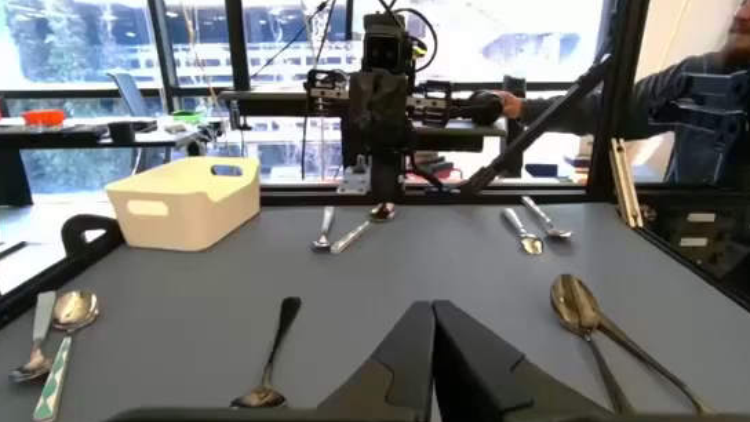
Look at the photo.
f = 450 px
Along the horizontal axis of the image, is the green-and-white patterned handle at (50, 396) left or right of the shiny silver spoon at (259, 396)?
left
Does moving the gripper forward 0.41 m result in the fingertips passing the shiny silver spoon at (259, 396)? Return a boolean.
true
